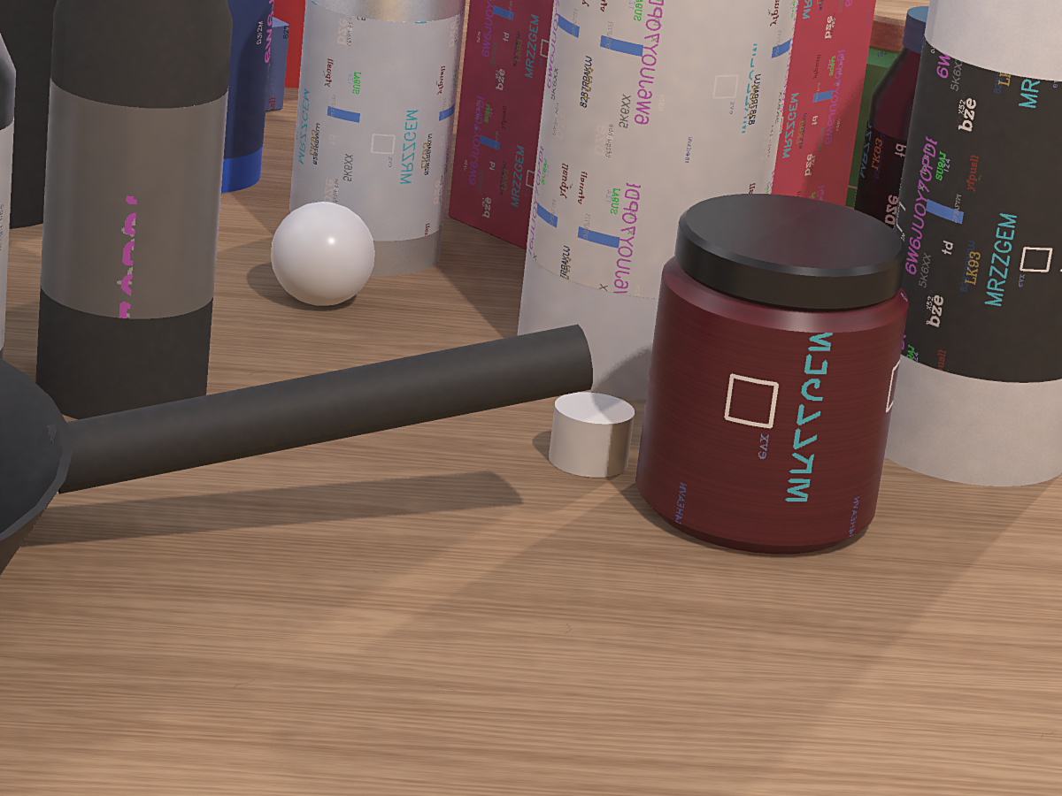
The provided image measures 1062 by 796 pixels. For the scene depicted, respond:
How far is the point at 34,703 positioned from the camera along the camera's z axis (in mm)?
896

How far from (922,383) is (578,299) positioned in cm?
13.1

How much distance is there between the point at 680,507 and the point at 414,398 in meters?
0.108

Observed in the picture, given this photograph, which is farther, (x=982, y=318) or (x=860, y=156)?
(x=860, y=156)

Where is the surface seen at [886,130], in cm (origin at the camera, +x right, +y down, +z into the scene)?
(14.3, -10.7, 126.2)

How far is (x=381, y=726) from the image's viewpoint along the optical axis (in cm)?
90.5

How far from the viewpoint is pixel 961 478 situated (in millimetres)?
1115

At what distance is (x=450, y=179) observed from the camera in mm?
1368

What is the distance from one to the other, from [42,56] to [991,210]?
38.9 centimetres

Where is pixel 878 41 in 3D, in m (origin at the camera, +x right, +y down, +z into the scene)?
(0.147, -0.151, 1.330)

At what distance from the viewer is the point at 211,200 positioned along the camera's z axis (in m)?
1.073

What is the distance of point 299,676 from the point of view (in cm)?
92.8

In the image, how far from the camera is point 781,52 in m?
1.129

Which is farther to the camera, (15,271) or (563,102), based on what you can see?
(15,271)

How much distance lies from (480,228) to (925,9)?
0.204m

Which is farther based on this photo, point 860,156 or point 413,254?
point 860,156

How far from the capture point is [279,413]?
38.48 inches
